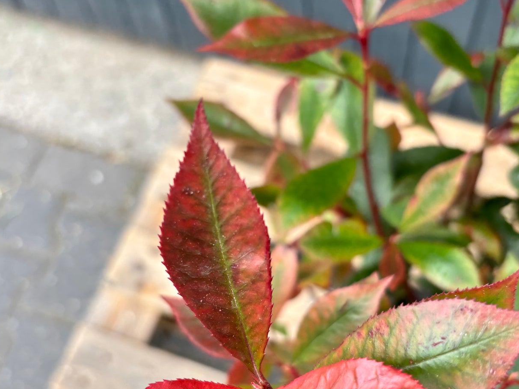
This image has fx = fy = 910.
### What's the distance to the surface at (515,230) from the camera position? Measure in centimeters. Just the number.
58.8

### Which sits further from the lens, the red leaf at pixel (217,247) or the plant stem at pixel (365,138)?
plant stem

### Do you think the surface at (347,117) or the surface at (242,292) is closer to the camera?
surface at (242,292)

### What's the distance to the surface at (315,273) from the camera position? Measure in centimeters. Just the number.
56.3

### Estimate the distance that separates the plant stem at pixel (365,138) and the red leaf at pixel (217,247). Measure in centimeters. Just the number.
18.3

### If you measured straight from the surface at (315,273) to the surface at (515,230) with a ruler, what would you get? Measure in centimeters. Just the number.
13.5

